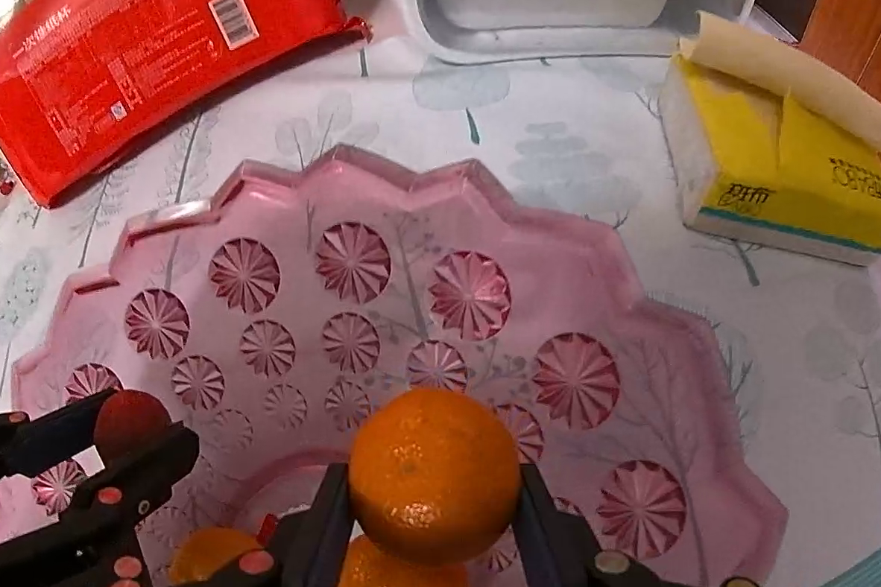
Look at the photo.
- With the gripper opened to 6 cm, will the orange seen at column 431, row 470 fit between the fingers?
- Yep.
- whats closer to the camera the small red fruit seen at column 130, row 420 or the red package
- The small red fruit.
